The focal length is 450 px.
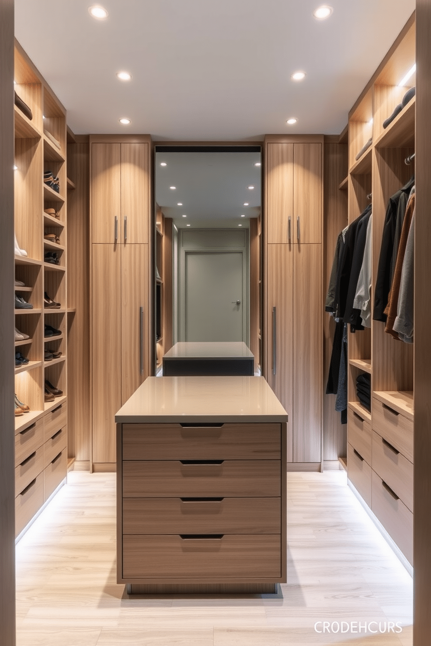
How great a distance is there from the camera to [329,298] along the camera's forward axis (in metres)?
3.37

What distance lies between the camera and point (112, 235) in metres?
3.63

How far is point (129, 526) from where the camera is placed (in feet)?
5.98

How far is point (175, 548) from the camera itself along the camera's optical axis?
183cm

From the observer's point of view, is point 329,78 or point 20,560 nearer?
point 20,560

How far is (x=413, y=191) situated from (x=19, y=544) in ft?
9.11

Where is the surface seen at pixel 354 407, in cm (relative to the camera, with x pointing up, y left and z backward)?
(-58, -96, -309)

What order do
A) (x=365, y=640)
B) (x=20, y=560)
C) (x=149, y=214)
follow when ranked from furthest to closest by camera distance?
(x=149, y=214)
(x=20, y=560)
(x=365, y=640)

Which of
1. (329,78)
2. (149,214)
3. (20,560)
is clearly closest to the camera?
(20,560)

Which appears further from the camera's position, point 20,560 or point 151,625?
point 20,560

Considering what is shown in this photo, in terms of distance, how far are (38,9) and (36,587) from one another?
269cm

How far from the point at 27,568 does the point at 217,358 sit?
1.58 metres

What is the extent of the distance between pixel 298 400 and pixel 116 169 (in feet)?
7.79

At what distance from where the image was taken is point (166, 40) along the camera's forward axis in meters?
2.36

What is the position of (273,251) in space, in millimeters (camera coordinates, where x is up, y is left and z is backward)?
(580, -471, -3643)

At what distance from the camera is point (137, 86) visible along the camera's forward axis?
2.84 metres

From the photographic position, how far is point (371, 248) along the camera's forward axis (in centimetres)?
274

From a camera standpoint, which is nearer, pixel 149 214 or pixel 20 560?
pixel 20 560

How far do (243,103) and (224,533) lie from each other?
266cm

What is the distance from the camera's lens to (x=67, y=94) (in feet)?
9.71

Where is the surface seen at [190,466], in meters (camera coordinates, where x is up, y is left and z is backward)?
(-0.59, 0.10, -1.84)

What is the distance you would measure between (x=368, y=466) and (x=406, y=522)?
616 millimetres

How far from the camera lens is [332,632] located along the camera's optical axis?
173 cm
